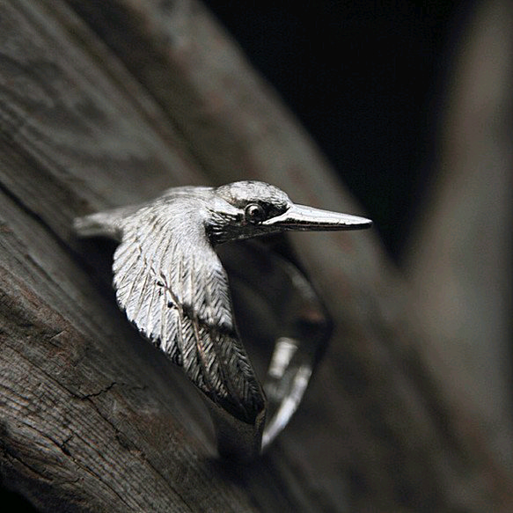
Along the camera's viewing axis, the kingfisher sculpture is 2.7 inches out.
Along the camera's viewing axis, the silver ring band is 3.6 inches out.
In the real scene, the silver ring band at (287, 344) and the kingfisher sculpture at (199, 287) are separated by 1.0 inches, point to point.
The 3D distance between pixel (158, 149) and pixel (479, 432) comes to 2.0 inches.
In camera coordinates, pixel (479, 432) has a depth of 4.4 inches.
